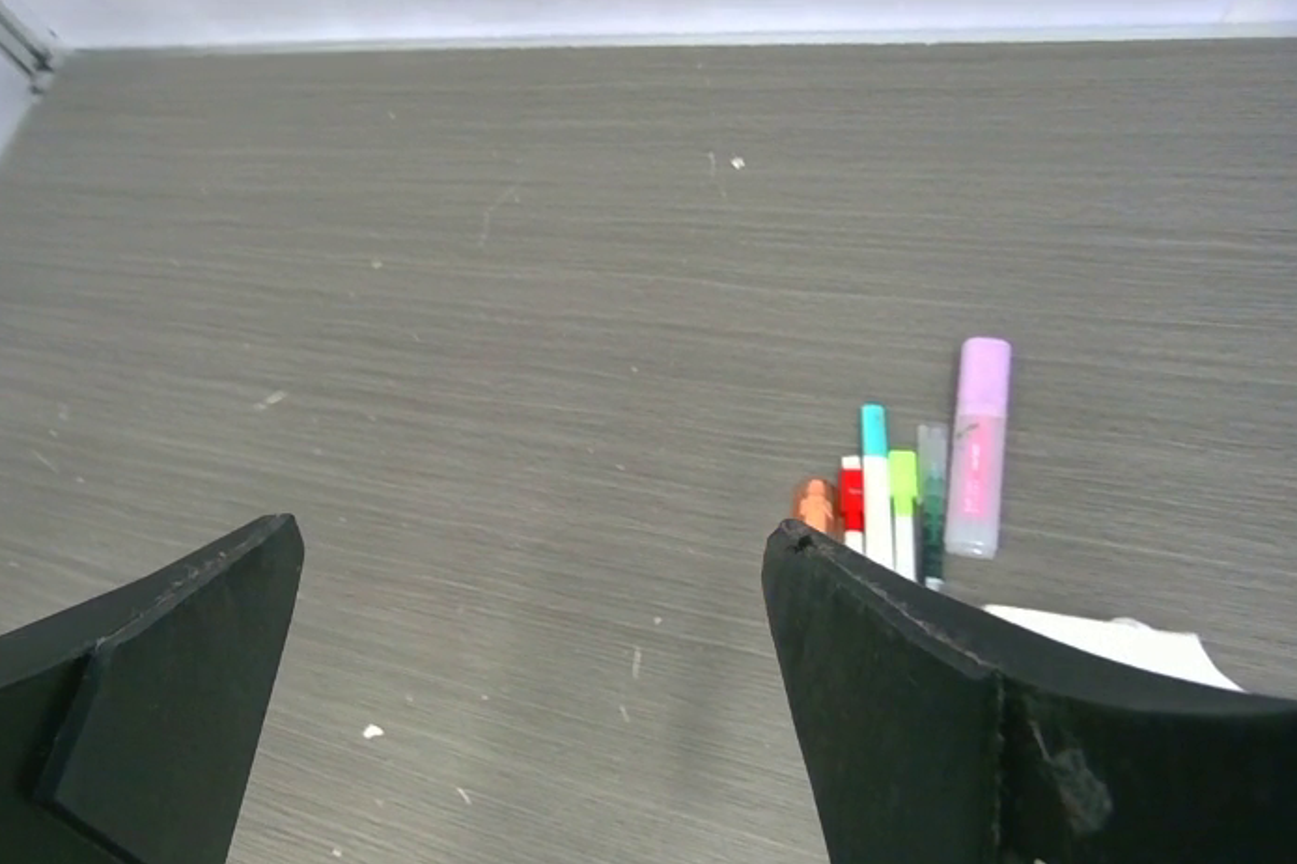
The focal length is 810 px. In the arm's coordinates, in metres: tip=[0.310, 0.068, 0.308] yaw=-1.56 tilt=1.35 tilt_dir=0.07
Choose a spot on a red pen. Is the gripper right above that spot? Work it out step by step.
Red pen: at (850, 487)
Spot straight below the gripper: (685, 729)
Error right in the image ≈ 0.096 m
Error up in the image ≈ 0.113 m
Image right, in the arm's axes = (cos(yaw), sin(yaw)) = (cos(-1.56), sin(-1.56)) = (0.011, -1.000)
Image up, in the arm's axes = (-sin(yaw), cos(yaw)) = (1.000, 0.011)
Move = error right × image right + error up × image up = 0.096 × (0.011, -1.000) + 0.113 × (1.000, 0.011) = (0.114, -0.095) m
Goal = tip + move = (0.310, 0.068) + (0.114, -0.095) = (0.424, -0.027) m
Distance to move = √(0.114² + (-0.095)²) = 0.148 m
Lined up (within 0.02 m)? 0.148 ≥ 0.02, so no
